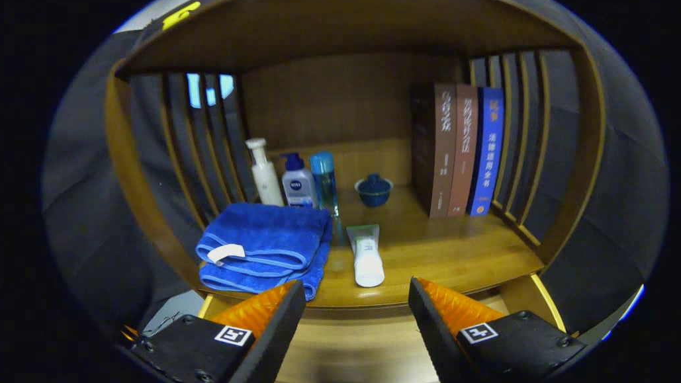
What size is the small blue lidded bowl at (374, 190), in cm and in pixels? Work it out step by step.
Real span ≈ 7.1 cm
Opposite edges: (361, 200), (389, 180)
Apparent span = √((389 − 361)² + (200 − 180)²) = 34 px
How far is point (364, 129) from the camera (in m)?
0.458
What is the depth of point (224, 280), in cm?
22.2
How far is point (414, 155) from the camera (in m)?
0.461
